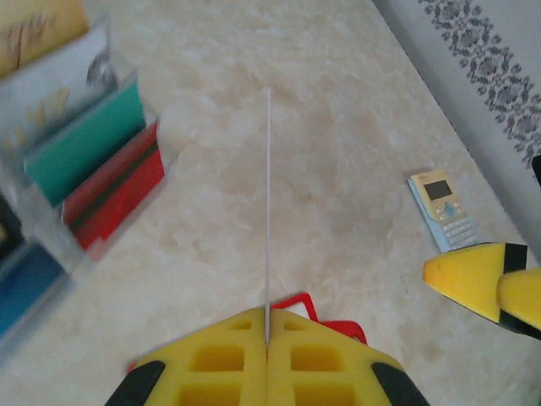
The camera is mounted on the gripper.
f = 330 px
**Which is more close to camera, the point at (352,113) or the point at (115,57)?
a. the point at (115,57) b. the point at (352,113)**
a

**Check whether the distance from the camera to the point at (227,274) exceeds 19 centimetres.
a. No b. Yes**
b

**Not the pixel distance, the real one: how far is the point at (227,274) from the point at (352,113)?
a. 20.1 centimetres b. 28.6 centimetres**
b

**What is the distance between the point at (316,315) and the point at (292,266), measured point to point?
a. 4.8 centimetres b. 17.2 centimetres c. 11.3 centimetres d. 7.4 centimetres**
a

